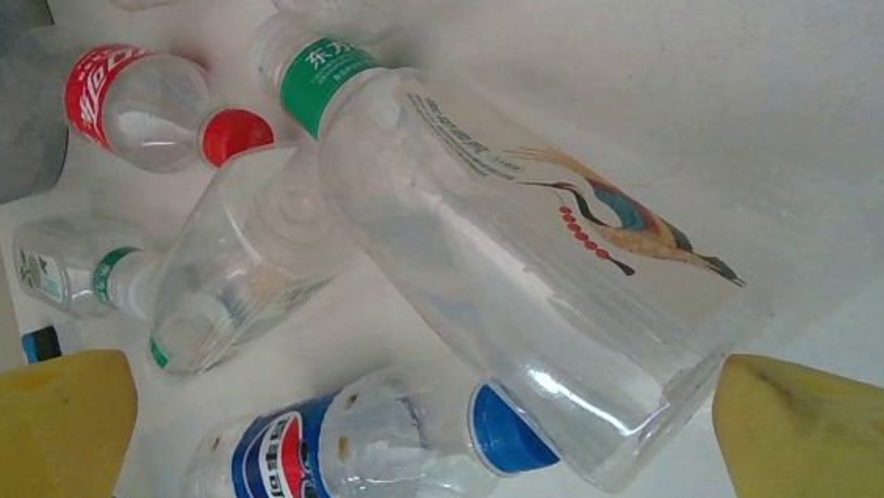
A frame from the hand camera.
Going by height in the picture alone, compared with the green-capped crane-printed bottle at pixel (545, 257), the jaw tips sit lower.
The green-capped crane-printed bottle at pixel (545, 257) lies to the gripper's right.
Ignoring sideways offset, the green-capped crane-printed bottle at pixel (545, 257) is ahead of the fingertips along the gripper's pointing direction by 0.060 m.
